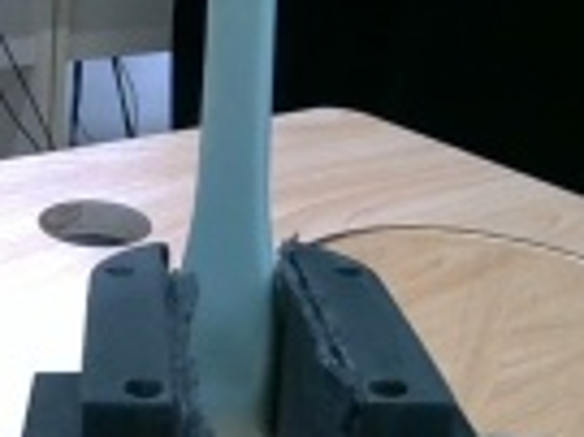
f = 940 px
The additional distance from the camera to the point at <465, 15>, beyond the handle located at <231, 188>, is one hundred thirty-nine centimetres.
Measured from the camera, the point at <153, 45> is one hundred eighty-three centimetres away.
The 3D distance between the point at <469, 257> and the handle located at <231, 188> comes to nine centimetres.
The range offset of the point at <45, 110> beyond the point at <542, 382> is one hundred fifty-three centimetres.
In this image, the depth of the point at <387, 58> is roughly one hundred sixty-three centimetres.
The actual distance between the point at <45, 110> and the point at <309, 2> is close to fifty-one centimetres.
